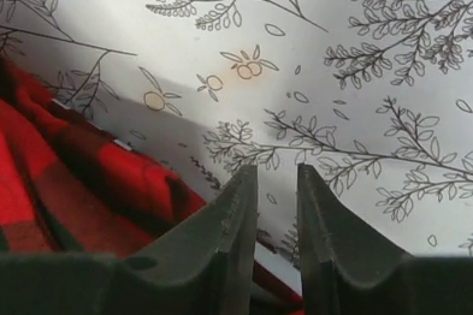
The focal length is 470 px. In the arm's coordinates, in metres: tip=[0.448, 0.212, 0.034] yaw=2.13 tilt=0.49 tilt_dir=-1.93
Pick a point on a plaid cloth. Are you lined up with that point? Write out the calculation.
Plaid cloth: pixel (4, 168)
Going straight down, the gripper lands at: (293, 145)
Gap right in the image ≈ -0.072 m
Gap up in the image ≈ 0.010 m, ignoring height (the point only appears below the landing spot because of the viewpoint)
Image right, in the arm's axes = (cos(yaw), sin(yaw)) = (cos(2.13), sin(2.13)) = (-0.531, 0.848)
Image up, in the arm's axes = (-sin(yaw), cos(yaw)) = (-0.848, -0.531)
Move = gap right * image right + gap up * image up = -0.072 * (-0.531, 0.848) + 0.010 * (-0.848, -0.531) = (0.030, -0.066) m
Goal = tip + move = (0.448, 0.212) + (0.030, -0.066) = (0.478, 0.146) m
Length of the move = sqrt(0.030^2 + (-0.066)^2) = 0.072 m
Lined up (within 0.02 m)? 0.072 >= 0.02, so no
